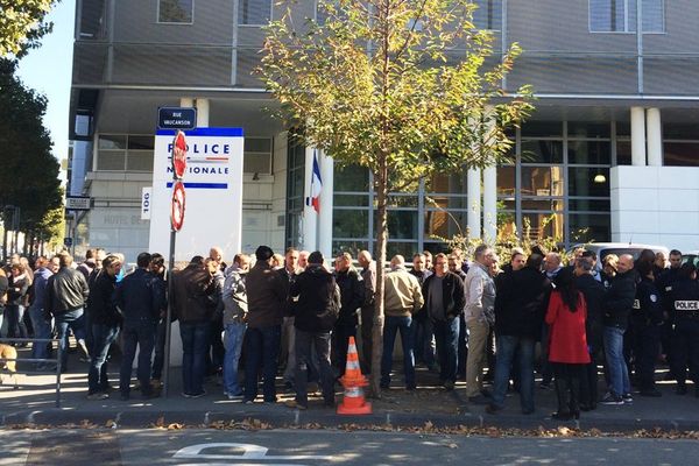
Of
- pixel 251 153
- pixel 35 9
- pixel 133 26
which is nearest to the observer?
pixel 35 9

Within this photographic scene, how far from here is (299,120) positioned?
8.88m

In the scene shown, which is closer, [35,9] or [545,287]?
[545,287]

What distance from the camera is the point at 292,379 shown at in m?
9.05

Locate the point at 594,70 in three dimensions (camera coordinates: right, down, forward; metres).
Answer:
(7.58, -5.02, 19.83)

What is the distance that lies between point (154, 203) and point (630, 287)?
7797 mm

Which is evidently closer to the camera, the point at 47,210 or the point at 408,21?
the point at 408,21

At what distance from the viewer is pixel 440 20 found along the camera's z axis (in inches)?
341

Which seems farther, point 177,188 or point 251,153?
point 251,153

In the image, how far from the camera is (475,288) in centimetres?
808

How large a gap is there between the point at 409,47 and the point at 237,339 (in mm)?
4607

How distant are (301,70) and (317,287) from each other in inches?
120

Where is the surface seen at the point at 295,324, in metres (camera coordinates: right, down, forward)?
(-0.67, 1.13, 7.90)

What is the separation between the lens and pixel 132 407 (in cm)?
780

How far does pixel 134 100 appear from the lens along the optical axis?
20.0 meters

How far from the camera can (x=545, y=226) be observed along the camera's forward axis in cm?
2122

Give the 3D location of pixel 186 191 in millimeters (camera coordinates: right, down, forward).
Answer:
(-2910, -740, 11484)

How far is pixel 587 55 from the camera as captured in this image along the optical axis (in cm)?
1977

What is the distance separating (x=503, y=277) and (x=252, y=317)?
3.13m

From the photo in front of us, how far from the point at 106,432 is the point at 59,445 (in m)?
0.58

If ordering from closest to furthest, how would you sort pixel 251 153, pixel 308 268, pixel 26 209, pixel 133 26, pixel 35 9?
1. pixel 308 268
2. pixel 35 9
3. pixel 133 26
4. pixel 251 153
5. pixel 26 209

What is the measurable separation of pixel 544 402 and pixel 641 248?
4989mm

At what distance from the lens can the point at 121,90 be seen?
19.2m
